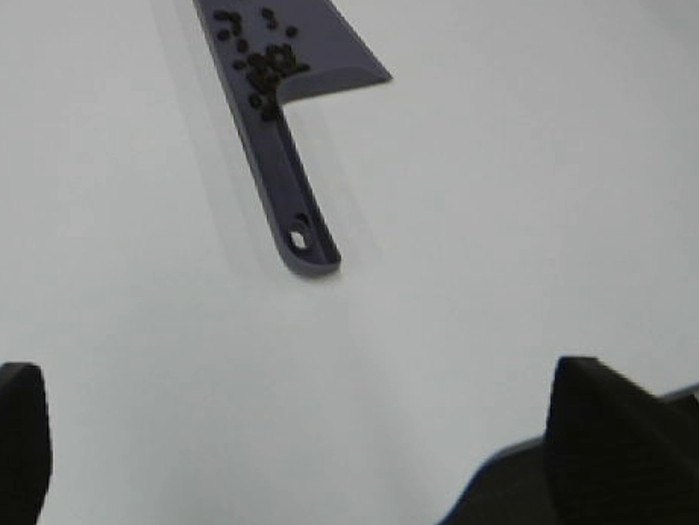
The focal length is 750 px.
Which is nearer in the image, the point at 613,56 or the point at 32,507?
the point at 32,507

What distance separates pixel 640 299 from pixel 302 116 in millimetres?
226

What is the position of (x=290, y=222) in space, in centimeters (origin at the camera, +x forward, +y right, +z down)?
(42.6, -3.4, -2.3)

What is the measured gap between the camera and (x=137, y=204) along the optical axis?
426 millimetres

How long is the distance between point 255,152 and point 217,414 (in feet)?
0.551

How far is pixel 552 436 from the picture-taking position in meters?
0.123

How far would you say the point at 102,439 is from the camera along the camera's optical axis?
0.357 metres

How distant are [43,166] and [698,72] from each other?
1.438ft

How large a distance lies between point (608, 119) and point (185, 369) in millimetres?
315

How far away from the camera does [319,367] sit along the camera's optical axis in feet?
1.267

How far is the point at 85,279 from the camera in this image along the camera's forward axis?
398 millimetres

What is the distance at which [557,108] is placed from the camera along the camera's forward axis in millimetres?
499

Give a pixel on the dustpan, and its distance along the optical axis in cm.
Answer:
(270, 6), 53.2 cm

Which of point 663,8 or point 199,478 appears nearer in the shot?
point 199,478

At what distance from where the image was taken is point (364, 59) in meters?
0.509

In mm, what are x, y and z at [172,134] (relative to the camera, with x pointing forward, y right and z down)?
(457, -111, -80)

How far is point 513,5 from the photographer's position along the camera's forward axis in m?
0.551
